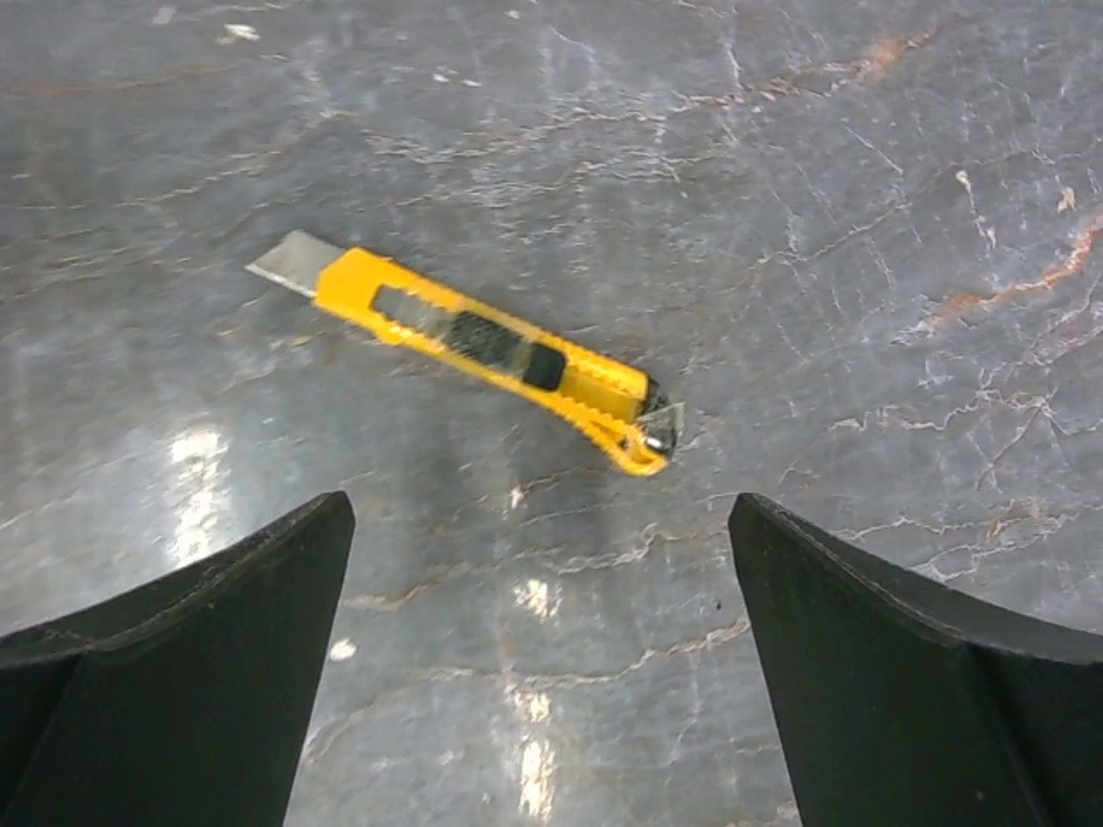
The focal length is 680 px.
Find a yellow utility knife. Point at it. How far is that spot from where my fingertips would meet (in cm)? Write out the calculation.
Where the fingertips would meet: at (539, 509), depth ~ 14.9 cm
Yellow utility knife: at (610, 400), depth ~ 22.6 cm
Forward = object depth - fingertip depth = 22.6 - 14.9 = 7.7 cm
Right of the fingertips ~ 2.3 cm
Down from the fingertips ~ -2.6 cm
Straight-line distance = sqrt(forward**2 + right**2 + down**2) = sqrt(7.7**2 + 2.3**2 + (-2.6)**2) = 8.4 cm
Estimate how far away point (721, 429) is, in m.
0.243
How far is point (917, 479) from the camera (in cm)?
25.7
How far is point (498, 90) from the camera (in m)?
0.230
